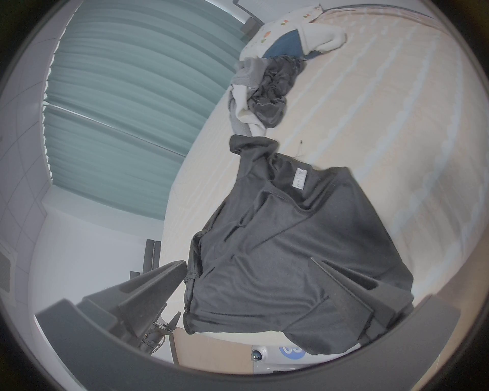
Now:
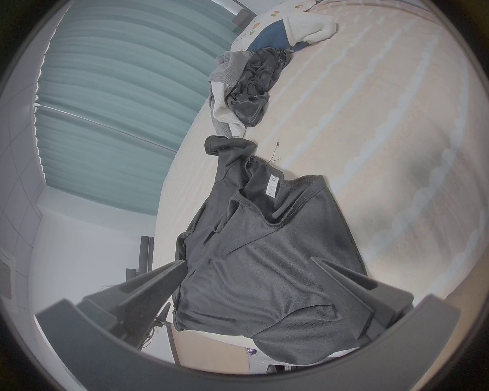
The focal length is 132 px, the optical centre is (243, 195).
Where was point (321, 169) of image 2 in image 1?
[344, 162]
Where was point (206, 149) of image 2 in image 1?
[231, 147]
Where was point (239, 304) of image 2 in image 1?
[267, 297]
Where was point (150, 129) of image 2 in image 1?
[159, 134]
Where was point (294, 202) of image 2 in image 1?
[323, 190]
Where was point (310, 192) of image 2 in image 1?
[338, 180]
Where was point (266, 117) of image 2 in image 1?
[286, 119]
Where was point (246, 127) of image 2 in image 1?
[266, 128]
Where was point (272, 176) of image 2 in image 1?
[299, 170]
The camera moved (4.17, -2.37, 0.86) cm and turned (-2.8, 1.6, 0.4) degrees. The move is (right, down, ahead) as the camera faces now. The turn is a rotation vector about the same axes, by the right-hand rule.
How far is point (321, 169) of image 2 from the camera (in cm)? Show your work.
Same point in image 1: (344, 162)
Lens distortion: too large to triangulate
Depth by eye ≈ 15.1 cm
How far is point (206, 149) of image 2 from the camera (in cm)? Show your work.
Same point in image 1: (231, 147)
Lens distortion: small
Without the rotation = (231, 147) rotated by (2.8, -1.6, -0.4) degrees = (227, 140)
Parallax in x = 227 - 206 = 21 px
Pixels from centre = 227 - 243 = -16 px
Depth = (focal length * move right - pixels from centre * move ahead) / parallax = (132 * 4.17 - (-16) * 0.86) / 21 = (550.44 - (-13.76)) / 21 = 564.2 / 21 = 26.9 cm
